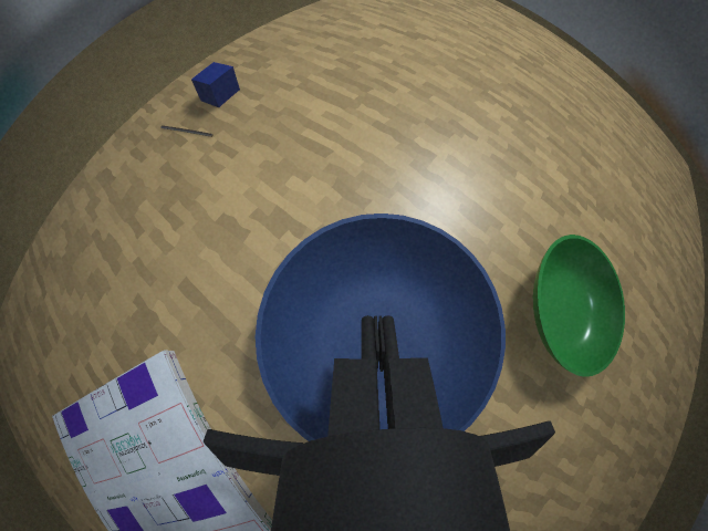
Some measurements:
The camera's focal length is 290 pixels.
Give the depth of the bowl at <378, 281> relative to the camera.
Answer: Looking through the camera, the bowl at <378, 281> is about 182 mm away.
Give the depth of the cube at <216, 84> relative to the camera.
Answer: Looking through the camera, the cube at <216, 84> is about 205 mm away.
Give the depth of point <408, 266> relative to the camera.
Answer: Looking through the camera, point <408, 266> is about 179 mm away.
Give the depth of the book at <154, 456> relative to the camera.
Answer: Looking through the camera, the book at <154, 456> is about 127 mm away.
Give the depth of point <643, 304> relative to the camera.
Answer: Looking through the camera, point <643, 304> is about 194 mm away.
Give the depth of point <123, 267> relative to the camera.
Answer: Looking through the camera, point <123, 267> is about 177 mm away.
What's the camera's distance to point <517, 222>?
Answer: Point <517, 222> is at a depth of 207 mm.
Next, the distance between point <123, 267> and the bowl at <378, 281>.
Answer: Straight-line distance, point <123, 267> to the bowl at <378, 281>: 202 mm.
